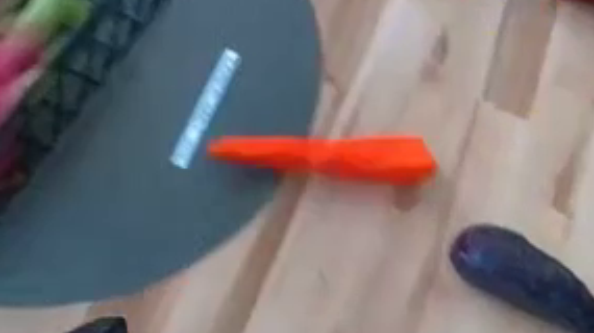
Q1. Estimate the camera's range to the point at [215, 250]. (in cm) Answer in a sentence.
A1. The distance from the camera to the point at [215, 250] is 41.6 cm.

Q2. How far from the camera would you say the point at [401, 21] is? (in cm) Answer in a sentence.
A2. Along the camera's viewing axis, the point at [401, 21] is 53.0 cm out.

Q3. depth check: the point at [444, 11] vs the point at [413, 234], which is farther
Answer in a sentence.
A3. Between the point at [444, 11] and the point at [413, 234], the one lying at greater depth is the point at [444, 11].

